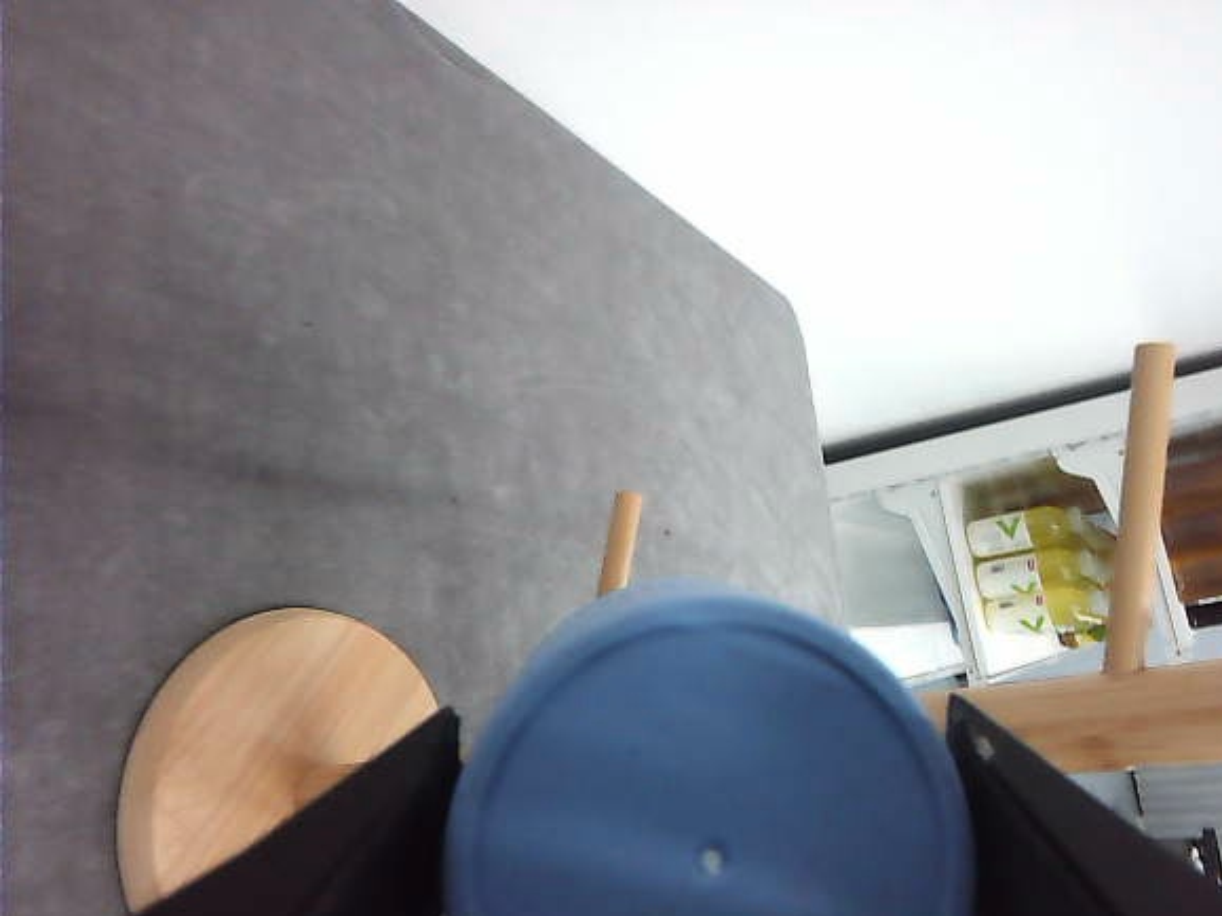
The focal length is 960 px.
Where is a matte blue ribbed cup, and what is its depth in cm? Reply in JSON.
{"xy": [710, 811], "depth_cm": 9.9}
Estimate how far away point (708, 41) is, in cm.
63.6
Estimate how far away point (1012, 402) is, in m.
1.599
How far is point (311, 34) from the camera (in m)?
0.486
